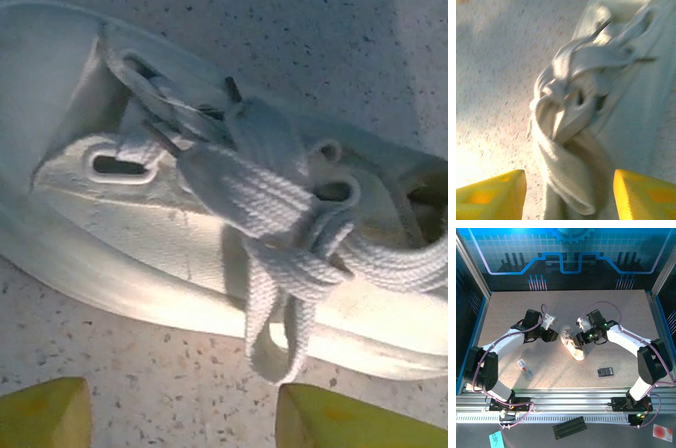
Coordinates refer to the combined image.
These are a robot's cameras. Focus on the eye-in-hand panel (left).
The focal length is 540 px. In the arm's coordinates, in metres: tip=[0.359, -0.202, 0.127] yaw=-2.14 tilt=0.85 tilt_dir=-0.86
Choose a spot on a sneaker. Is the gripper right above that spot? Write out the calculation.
Sneaker: pixel (78, 216)
Spot straight below the gripper: (88, 404)
Offset right in the picture ≈ -0.013 m
Offset up in the picture ≈ 0.057 m
Picture right, in the arm's axes = (cos(yaw), sin(yaw)) = (cos(-2.14), sin(-2.14)) = (-0.539, -0.842)
Picture up, in the arm's axes = (-sin(yaw), cos(yaw)) = (0.842, -0.539)
Move = offset right × picture right + offset up × picture up = -0.013 × (-0.539, -0.842) + 0.057 × (0.842, -0.539) = (0.055, -0.020) m
New position = tip + move = (0.359, -0.202) + (0.055, -0.020) = (0.414, -0.222) m
Length of the move = √(0.055² + (-0.020)²) = 0.059 m
Lined up (within 0.02 m)? 0.059 ≥ 0.02, so no
